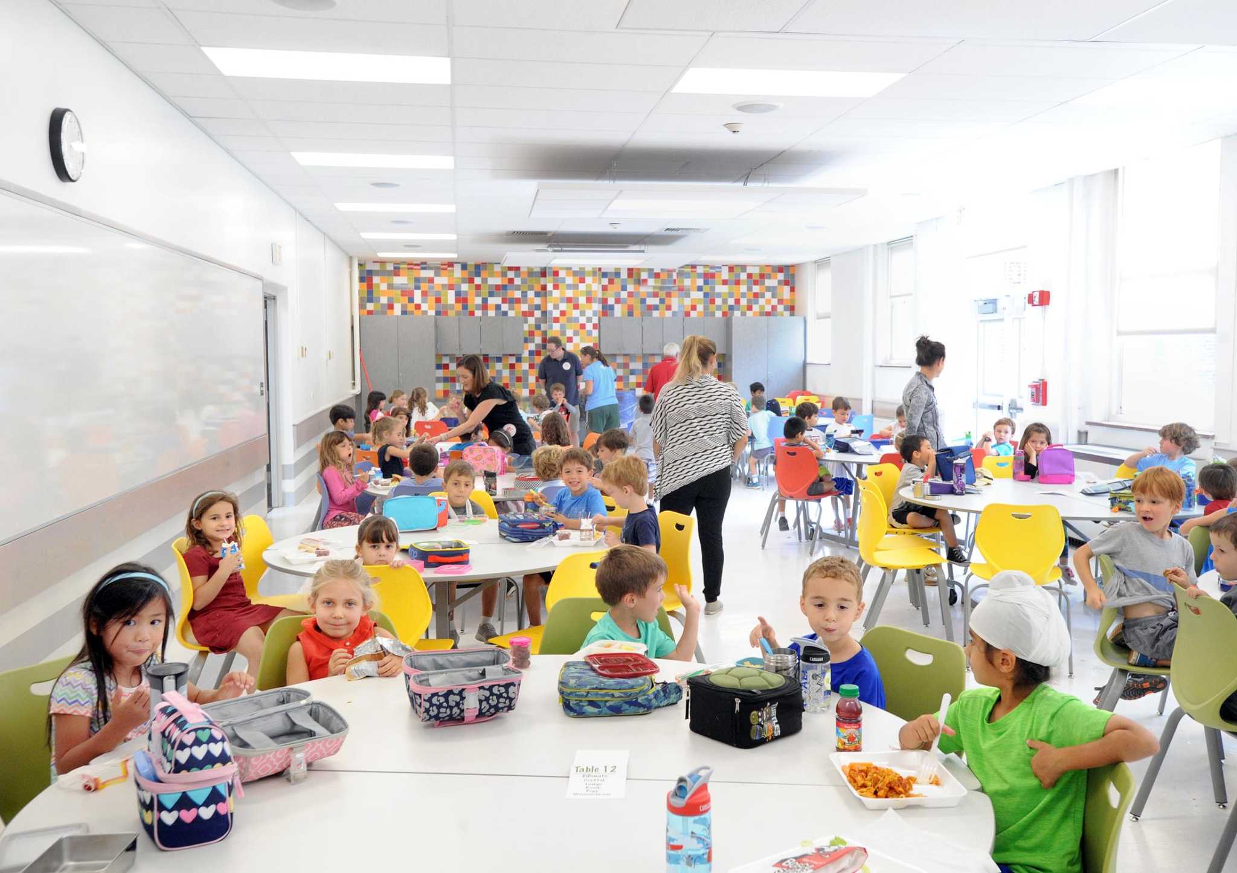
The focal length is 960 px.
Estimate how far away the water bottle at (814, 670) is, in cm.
207.2
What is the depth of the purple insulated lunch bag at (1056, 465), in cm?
539.1
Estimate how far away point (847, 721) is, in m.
1.84
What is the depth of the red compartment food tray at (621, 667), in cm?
214.1
